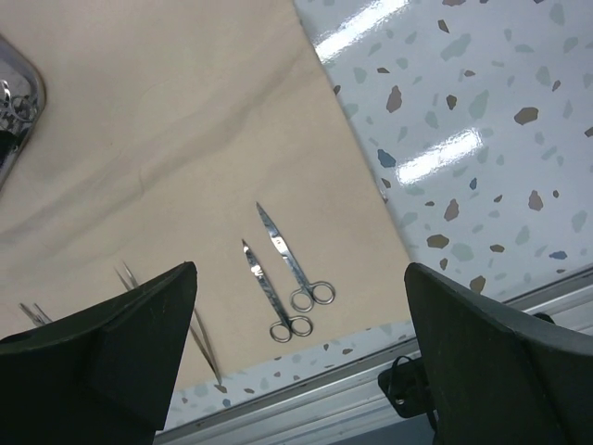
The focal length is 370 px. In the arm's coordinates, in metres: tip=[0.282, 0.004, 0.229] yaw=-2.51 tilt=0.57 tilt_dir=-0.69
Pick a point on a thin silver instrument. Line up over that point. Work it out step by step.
Thin silver instrument: pixel (309, 289)
Going straight down, the gripper lands at: (339, 175)
Error right in the image ≈ -0.029 m
Error up in the image ≈ -0.128 m
Image right, in the arm's axes = (cos(yaw), sin(yaw)) = (cos(-2.51), sin(-2.51)) = (-0.807, -0.590)
Image up, in the arm's axes = (-sin(yaw), cos(yaw)) = (0.590, -0.807)
Move = error right · image right + error up · image up = -0.029 · (-0.807, -0.590) + (-0.128) · (0.590, -0.807) = (-0.052, 0.120) m
Target = tip + move = (0.282, 0.004) + (-0.052, 0.120) = (0.230, 0.124) m
Distance to move = √((-0.052)² + 0.120²) = 0.131 m
Lined up already (within 0.02 m)? 0.131 ≥ 0.02, so no
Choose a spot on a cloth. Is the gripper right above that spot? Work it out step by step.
Cloth: pixel (192, 110)
Going straight down, the gripper lands at: (339, 175)
Error right in the image ≈ -0.143 m
Error up in the image ≈ 0.061 m
Image right, in the arm's axes = (cos(yaw), sin(yaw)) = (cos(-2.51), sin(-2.51)) = (-0.807, -0.590)
Image up, in the arm's axes = (-sin(yaw), cos(yaw)) = (0.590, -0.807)
Move = error right · image right + error up · image up = -0.143 · (-0.807, -0.590) + 0.061 · (0.590, -0.807) = (0.151, 0.035) m
Target = tip + move = (0.282, 0.004) + (0.151, 0.035) = (0.433, 0.039) m
Distance to move = √(0.151² + 0.035²) = 0.155 m
Lined up (within 0.02 m)? 0.155 ≥ 0.02, so no
